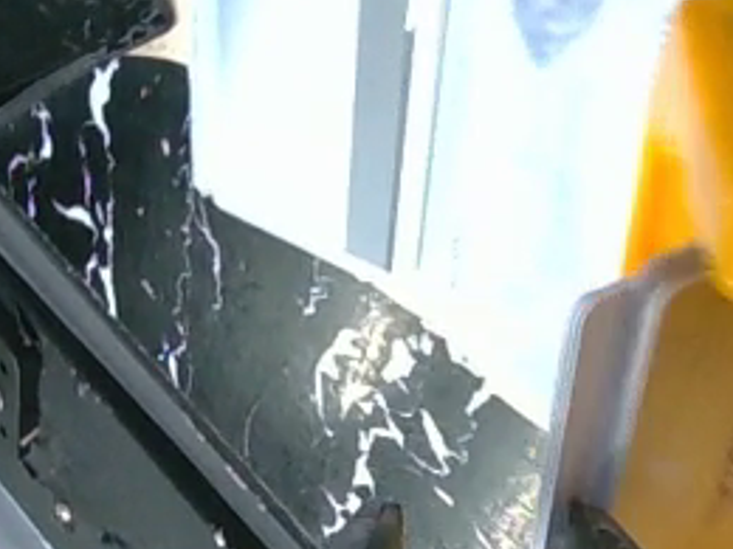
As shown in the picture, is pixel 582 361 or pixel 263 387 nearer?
pixel 582 361

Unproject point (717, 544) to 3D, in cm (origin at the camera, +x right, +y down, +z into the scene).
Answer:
(5.2, 4.0, 15.7)

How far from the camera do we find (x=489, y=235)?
0.700 ft

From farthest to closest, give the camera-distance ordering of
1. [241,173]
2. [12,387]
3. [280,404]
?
[12,387], [280,404], [241,173]

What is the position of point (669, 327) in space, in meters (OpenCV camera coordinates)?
(0.036, 0.006, 0.128)

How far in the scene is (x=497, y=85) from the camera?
19.9 centimetres

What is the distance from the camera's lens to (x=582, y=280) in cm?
19.8

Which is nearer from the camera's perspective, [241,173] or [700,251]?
[700,251]

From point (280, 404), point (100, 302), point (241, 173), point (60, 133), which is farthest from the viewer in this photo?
point (100, 302)

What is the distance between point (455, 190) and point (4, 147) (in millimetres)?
218

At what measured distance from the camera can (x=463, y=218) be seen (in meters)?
0.217

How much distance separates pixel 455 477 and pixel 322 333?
0.168 feet

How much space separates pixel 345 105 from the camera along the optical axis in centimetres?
22.5

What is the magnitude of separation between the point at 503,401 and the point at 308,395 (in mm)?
75

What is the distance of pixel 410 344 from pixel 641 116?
10.1 centimetres

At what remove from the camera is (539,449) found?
23.9cm

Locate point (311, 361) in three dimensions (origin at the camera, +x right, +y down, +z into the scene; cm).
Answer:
(-1.4, 2.3, 29.5)

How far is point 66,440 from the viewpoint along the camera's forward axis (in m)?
0.431

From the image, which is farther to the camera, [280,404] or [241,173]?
[280,404]

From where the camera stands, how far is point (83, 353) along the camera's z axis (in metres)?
0.405

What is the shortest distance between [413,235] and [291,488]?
0.409 ft

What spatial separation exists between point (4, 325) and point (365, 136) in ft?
0.796

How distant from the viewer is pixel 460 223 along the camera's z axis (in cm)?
21.8
